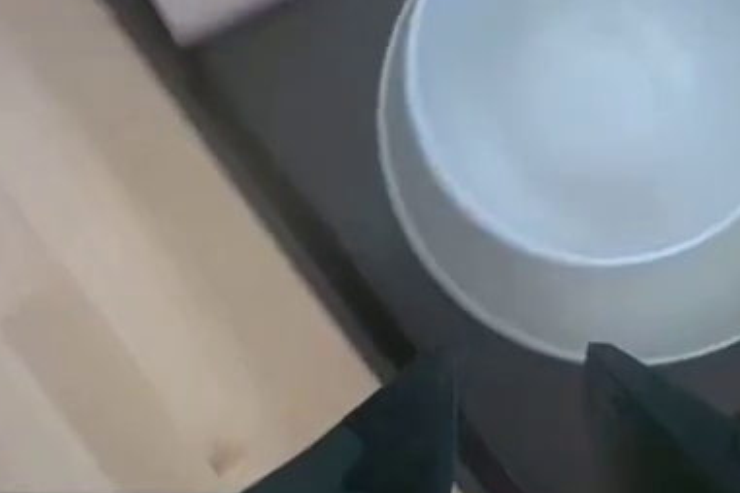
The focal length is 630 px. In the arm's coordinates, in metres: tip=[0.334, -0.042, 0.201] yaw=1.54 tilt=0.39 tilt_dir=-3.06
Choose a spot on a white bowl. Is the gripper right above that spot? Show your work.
White bowl: at (636, 80)
Spot straight below the gripper: (503, 321)
Error right in the picture ≈ 0.062 m
Error up in the picture ≈ 0.111 m
Picture right, in the arm's axes = (cos(yaw), sin(yaw)) = (cos(1.54), sin(1.54)) = (0.031, 1.000)
Picture up, in the arm's axes = (-sin(yaw), cos(yaw)) = (-1.000, 0.031)
Move = error right × picture right + error up × picture up = 0.062 × (0.031, 1.000) + 0.111 × (-1.000, 0.031) = (-0.109, 0.065) m
New position = tip + move = (0.334, -0.042) + (-0.109, 0.065) = (0.225, 0.023) m
Length of the move = √((-0.109)² + 0.065²) = 0.127 m
Lined up (within 0.02 m)? 0.127 ≥ 0.02, so no
